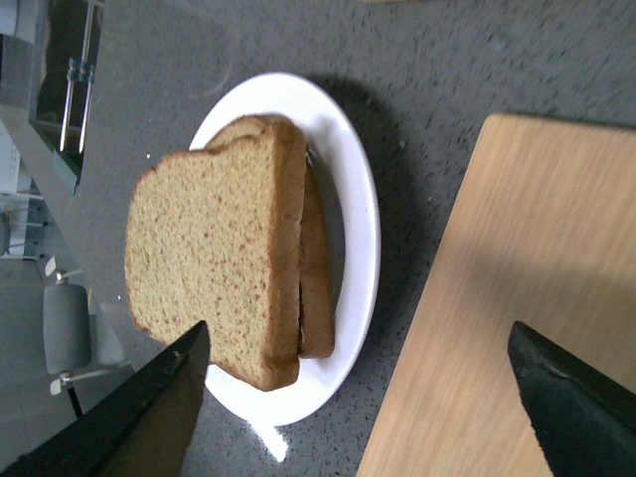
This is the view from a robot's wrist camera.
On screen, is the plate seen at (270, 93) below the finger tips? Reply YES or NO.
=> NO
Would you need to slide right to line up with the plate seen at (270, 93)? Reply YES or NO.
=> NO
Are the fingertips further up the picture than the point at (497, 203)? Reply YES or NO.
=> NO
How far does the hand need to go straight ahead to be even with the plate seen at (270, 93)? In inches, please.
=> 6.5
